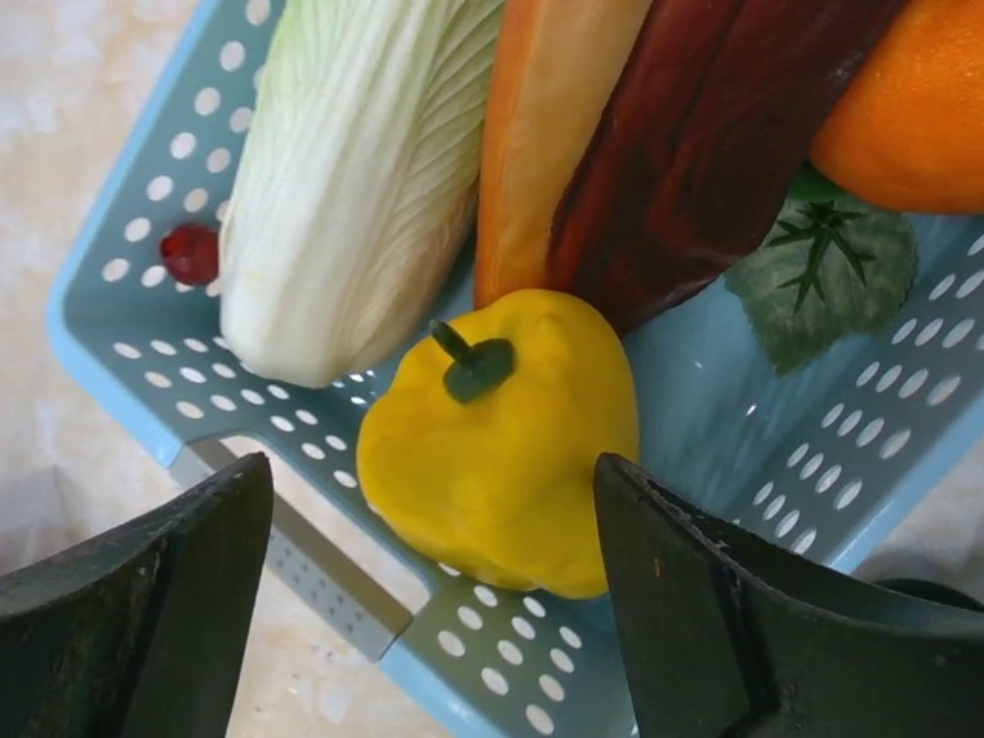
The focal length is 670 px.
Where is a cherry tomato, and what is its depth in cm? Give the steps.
Position in the image: (191, 254)
Edges: (188, 223), (188, 285)
Size in the image = 285 - 223 = 62 px
Physical size ≈ 2.0 cm
Depth = focal length × physical size / size in the image = 670 × 2.0 / 62 = 21.6 cm
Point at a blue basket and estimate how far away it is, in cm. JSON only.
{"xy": [781, 477], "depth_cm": 19.2}
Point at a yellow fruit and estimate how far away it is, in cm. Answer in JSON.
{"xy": [506, 438], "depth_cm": 16.1}
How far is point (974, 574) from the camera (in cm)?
20.1
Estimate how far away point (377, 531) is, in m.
0.188
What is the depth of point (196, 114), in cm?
19.5
